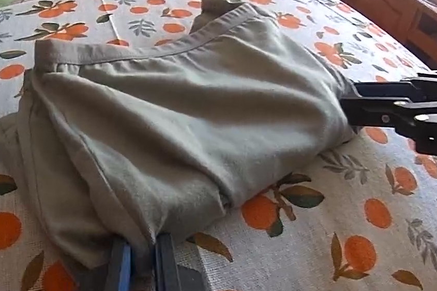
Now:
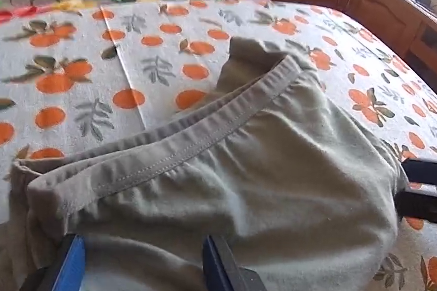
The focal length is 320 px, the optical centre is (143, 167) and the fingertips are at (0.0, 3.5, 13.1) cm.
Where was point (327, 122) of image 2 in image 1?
[275, 41]
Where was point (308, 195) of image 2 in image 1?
[254, 79]
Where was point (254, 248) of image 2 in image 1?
[207, 102]
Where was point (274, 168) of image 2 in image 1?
[226, 67]
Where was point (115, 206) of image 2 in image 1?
[93, 70]
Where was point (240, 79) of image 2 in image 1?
[205, 24]
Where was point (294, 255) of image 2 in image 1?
[243, 116]
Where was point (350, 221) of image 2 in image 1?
[292, 99]
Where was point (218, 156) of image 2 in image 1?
[179, 59]
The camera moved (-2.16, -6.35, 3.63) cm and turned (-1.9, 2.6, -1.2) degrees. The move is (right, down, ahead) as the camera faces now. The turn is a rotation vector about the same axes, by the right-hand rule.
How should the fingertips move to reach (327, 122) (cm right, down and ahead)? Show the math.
Match in image 1: (275, 41)
Lens distortion: too large to triangulate
Depth by eye ≈ 15.5 cm
Right of the camera ≈ 10.2 cm
Down from the camera ≈ -2.5 cm
From the fingertips = (right, down, depth) - fingertips = (10.2, -2.5, 15.5) - (0.0, 3.5, 13.1) = (10.2, -6.0, 2.4) cm
Between the fingers? no
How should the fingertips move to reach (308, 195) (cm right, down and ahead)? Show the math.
Match in image 1: (254, 79)
Lens distortion: too large to triangulate
Depth by eye ≈ 13.3 cm
Right of the camera ≈ 7.6 cm
Down from the camera ≈ 1.3 cm
From the fingertips = (right, down, depth) - fingertips = (7.6, 1.3, 13.3) - (0.0, 3.5, 13.1) = (7.6, -2.2, 0.2) cm
Between the fingers? no
